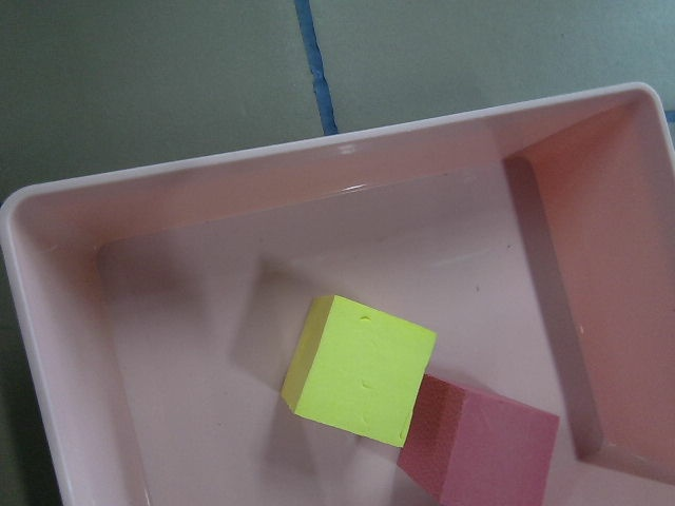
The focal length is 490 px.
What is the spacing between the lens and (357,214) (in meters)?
0.325

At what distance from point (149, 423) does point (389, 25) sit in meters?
0.304

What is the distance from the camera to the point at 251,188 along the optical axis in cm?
25.5

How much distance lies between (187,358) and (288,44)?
0.698 ft

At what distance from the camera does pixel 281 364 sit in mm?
303

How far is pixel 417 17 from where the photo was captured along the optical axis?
1.162ft

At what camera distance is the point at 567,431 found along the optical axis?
0.350 m

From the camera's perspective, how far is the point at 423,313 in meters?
0.330

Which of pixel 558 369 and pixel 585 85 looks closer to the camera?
pixel 558 369

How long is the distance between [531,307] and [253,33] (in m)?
0.268

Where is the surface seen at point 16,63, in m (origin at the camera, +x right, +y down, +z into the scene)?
(-0.187, -0.112, 0.283)

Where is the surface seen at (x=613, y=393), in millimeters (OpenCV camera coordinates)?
(192, 96, 341)

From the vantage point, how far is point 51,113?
0.937 feet

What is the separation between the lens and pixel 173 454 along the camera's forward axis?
283 millimetres

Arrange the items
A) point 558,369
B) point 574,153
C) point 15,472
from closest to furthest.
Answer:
point 15,472 → point 574,153 → point 558,369

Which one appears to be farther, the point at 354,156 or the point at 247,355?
the point at 247,355

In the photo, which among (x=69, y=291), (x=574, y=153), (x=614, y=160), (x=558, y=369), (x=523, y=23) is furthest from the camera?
(x=523, y=23)

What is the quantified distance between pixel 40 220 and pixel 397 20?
268 mm

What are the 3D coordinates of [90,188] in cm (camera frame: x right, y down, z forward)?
(-9.9, -2.7, 19.5)

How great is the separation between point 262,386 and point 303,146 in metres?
0.156

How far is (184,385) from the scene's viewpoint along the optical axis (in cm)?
28.8

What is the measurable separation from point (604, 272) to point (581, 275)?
20mm
